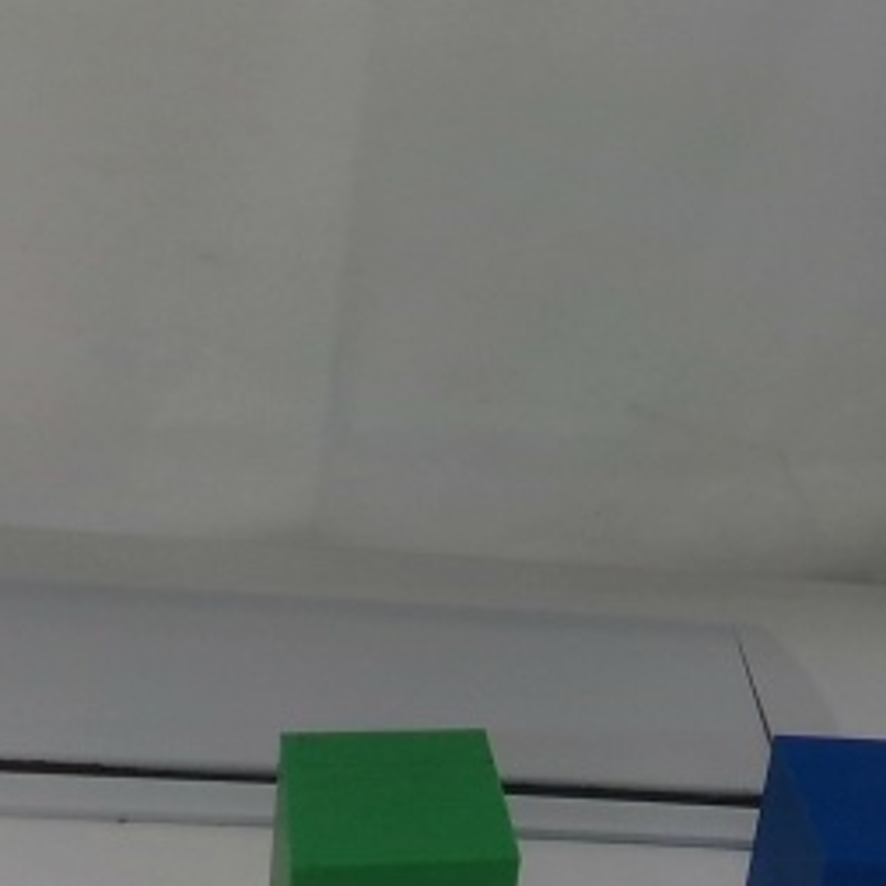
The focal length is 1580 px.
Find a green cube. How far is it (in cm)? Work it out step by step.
Position in the image: (393, 866)
Edges: (274, 871), (520, 871)
Apparent span = 520 - 274 = 246 px
True span: about 4.9 cm
Depth = focal length * true span / apparent span = 1580 * 4.9 / 246 = 31.5 cm
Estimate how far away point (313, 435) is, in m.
0.551
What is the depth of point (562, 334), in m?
0.545
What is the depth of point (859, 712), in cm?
50.3
